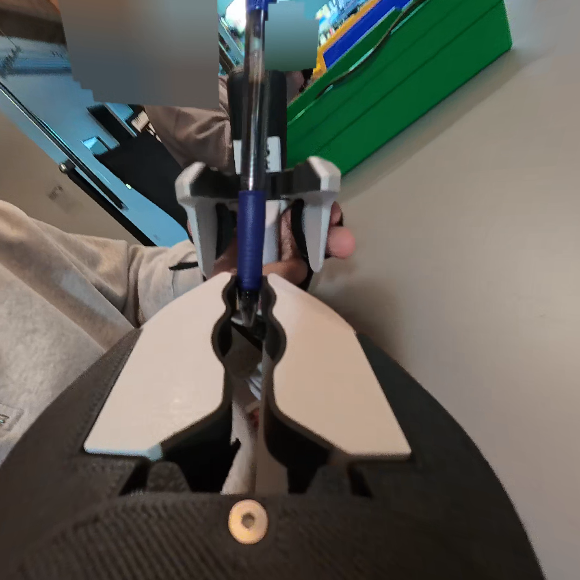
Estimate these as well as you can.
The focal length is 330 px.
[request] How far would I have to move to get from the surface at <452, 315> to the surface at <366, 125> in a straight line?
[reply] Going straight from the surface at <452, 315> to the surface at <366, 125> covers 12.9 inches.
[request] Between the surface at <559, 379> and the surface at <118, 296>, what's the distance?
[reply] The estimated distance from the surface at <118, 296> to the surface at <559, 379> is 15.9 inches.
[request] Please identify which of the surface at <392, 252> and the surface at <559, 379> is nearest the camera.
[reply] Comparing the surface at <392, 252> and the surface at <559, 379>, the smaller distance from the camera belongs to the surface at <559, 379>.
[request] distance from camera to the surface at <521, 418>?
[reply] From the look of it, the surface at <521, 418> is 5.7 inches from the camera.
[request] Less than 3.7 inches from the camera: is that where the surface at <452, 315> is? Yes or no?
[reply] No
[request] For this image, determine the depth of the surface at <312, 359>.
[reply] The surface at <312, 359> lies at roughly 3.5 inches from the camera.
